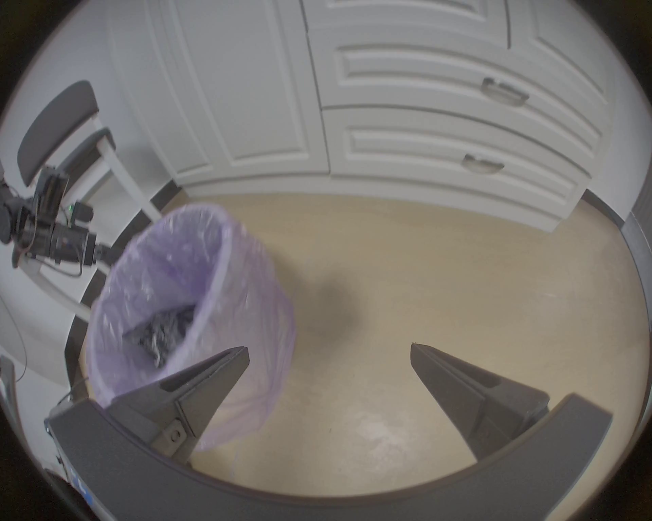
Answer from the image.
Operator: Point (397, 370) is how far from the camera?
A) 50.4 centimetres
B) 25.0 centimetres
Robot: B)
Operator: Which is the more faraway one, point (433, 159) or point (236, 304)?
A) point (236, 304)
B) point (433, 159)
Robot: B)
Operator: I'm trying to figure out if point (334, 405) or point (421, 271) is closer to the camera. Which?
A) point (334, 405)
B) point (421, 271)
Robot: A)
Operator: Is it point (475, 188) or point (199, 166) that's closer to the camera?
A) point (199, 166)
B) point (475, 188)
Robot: B)
